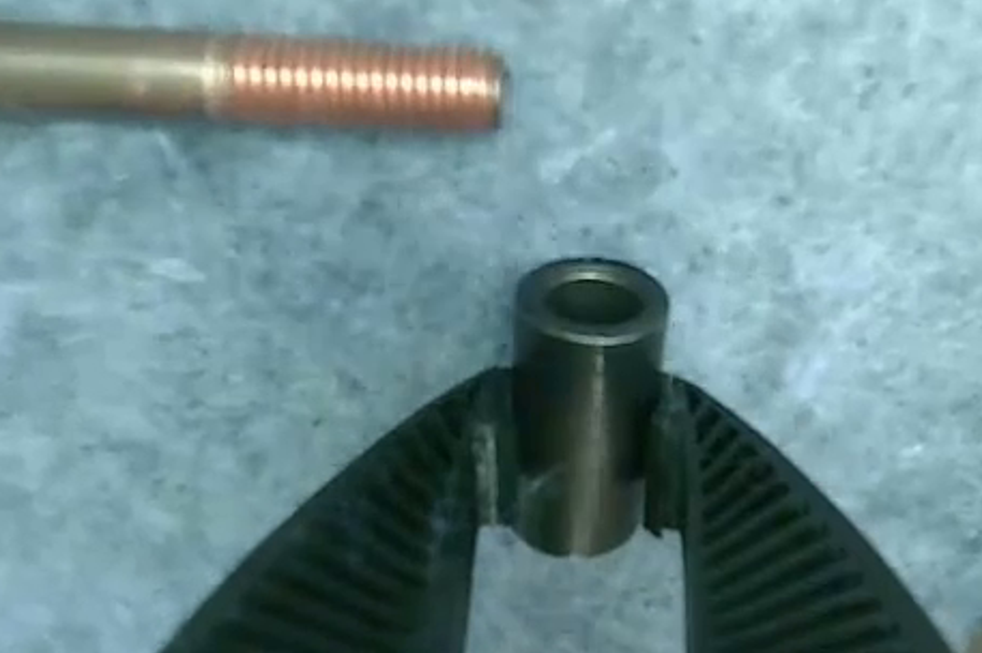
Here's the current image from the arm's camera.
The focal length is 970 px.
Before I go further, how long is the dark metal sleeve at (x=576, y=340)? Roughly is fine. Don't use digits.
Answer: thirty-five millimetres
Estimate the dark metal sleeve at (x=576, y=340)'s real width, not how big it looks in the image. Roughly is fine. Don't use digits.
Answer: sixteen millimetres
Kindly provide the distance between the dark metal sleeve at (x=576, y=340) and the copper bolt at (x=329, y=82). Roughly is fine. Don't use digits.
Answer: thirty-seven millimetres
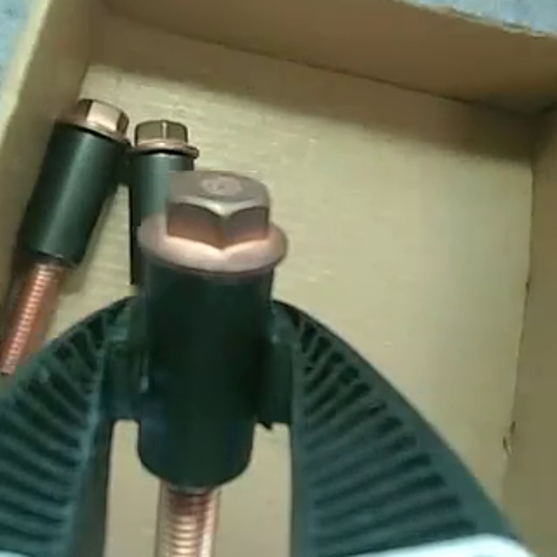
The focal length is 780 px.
Before I go further, how long is the dark cylindrical metal sleeve at (x=79, y=174)? Roughly is fine. Don't use digits.
Answer: thirty-five millimetres
Estimate the dark cylindrical metal sleeve at (x=79, y=174)'s real width, not how big it looks in the image. Roughly is fine. Don't use digits.
Answer: eighteen millimetres
Kindly provide the distance between the long copper bolt at (x=183, y=535) and the dark cylindrical metal sleeve at (x=79, y=174). Roughly is fine. Don't use digits.
Answer: one hundred six millimetres
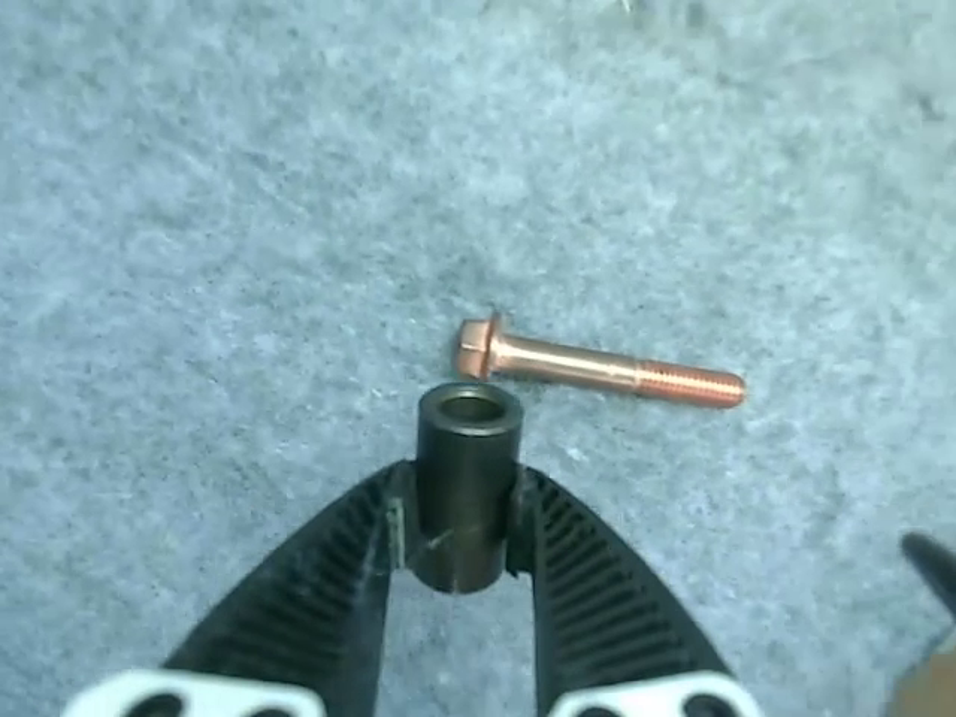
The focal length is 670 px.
Kindly provide the distance between the dark metal sleeve at (x=459, y=484) and the copper bolt at (x=489, y=351). Roughly is fine. Don't use digits.
Answer: sixty-one millimetres
